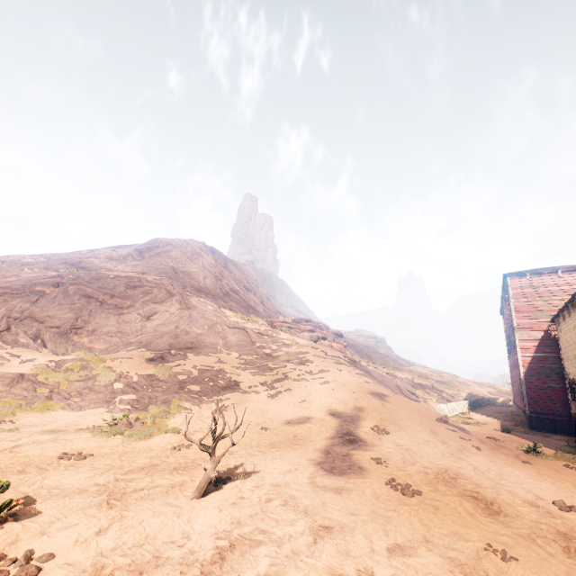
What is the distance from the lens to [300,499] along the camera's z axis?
6.31m

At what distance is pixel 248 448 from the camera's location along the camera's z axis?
946 centimetres

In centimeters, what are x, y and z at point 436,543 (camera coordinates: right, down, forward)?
(261, 447, 505)

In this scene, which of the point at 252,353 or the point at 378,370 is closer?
the point at 252,353

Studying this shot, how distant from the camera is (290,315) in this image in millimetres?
67812

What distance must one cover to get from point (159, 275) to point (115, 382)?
22776mm

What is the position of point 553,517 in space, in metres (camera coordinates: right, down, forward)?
(5.82, 5.05, 6.32)

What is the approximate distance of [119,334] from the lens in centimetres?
2205

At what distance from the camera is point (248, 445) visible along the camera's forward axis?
32.1 ft

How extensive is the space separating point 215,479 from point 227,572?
3.32 meters

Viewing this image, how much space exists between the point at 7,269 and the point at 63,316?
1688 cm

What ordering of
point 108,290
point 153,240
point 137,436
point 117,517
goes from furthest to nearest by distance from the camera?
point 153,240 > point 108,290 > point 137,436 > point 117,517

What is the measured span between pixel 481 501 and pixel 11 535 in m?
9.19

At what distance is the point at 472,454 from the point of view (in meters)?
10.1

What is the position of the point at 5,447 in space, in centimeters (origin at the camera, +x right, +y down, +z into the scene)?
(-813, 460, 830)

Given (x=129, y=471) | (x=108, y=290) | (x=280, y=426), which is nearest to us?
(x=129, y=471)

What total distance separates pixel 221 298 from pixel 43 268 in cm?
1952

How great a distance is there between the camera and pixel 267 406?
13.8 m

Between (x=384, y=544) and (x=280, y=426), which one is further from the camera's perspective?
(x=280, y=426)

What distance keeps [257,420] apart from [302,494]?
234 inches

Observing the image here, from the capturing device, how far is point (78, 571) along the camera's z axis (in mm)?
3795

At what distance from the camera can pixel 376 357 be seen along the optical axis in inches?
2409

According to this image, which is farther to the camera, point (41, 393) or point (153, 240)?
point (153, 240)
